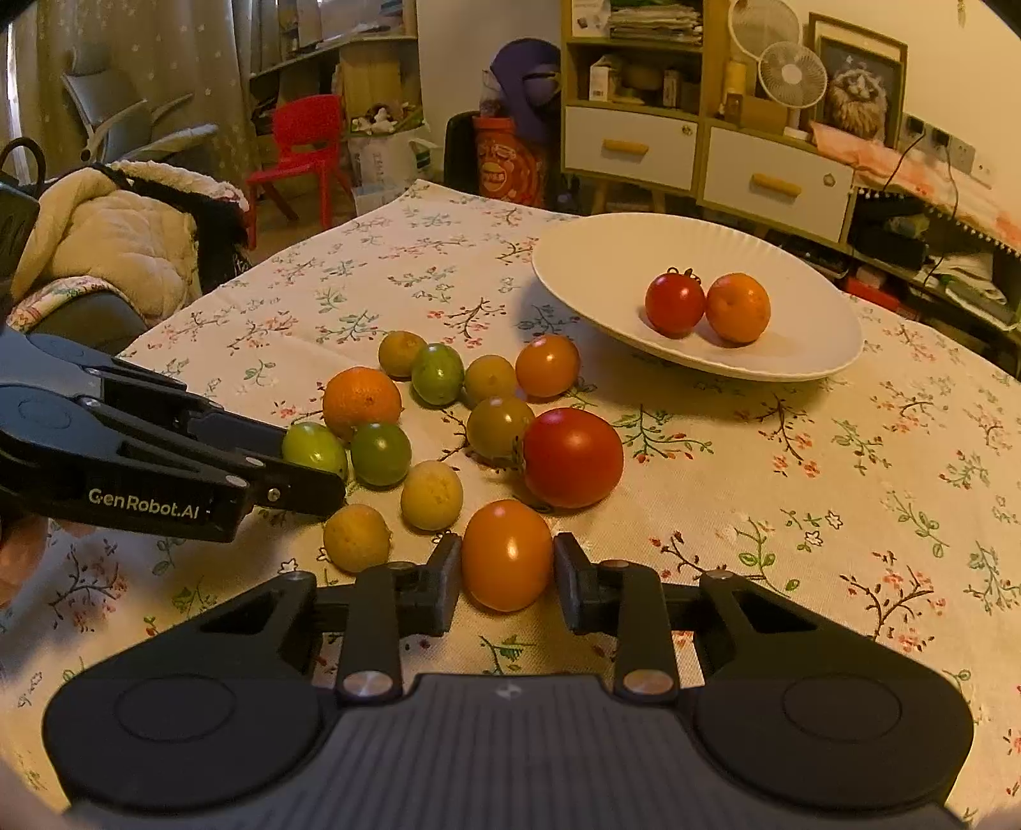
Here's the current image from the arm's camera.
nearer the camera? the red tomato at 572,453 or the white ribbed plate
red tomato
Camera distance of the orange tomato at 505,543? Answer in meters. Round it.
0.13
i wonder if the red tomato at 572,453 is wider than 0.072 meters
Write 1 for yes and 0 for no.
0
